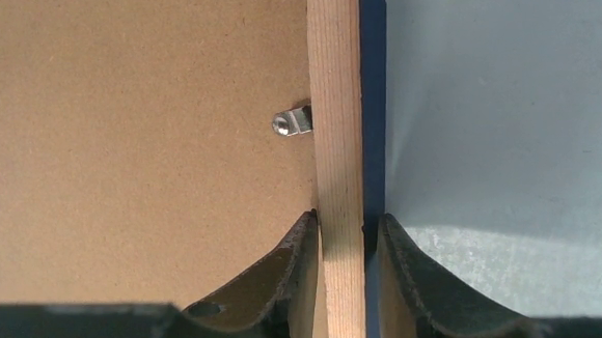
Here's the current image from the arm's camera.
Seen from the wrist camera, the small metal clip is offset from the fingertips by 1.8 cm to the left.
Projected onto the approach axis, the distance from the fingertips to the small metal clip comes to 2.4 cm.
